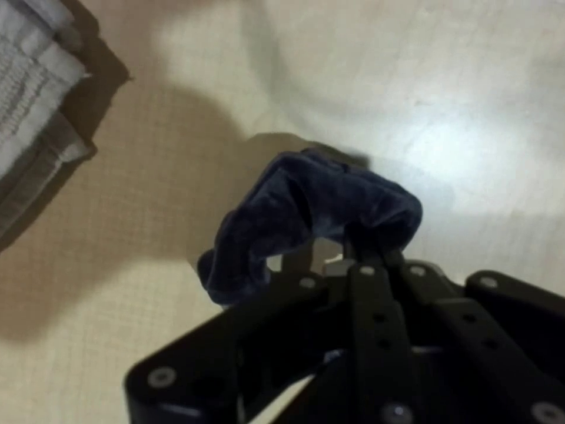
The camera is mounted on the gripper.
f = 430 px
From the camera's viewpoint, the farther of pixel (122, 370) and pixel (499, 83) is pixel (122, 370).
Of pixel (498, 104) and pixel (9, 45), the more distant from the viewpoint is pixel (498, 104).
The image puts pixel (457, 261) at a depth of 8.6 inches.
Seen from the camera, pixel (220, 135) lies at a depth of 7.6 inches.
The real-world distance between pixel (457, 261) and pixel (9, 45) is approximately 8.4 inches.
